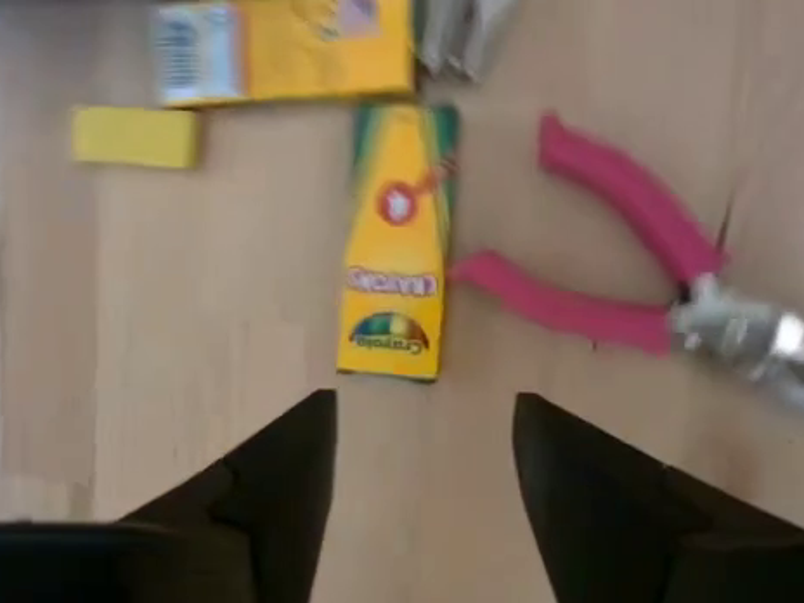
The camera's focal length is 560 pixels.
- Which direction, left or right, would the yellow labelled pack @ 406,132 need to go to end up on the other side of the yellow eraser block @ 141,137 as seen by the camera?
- left
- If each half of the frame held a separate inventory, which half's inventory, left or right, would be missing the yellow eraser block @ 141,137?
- right
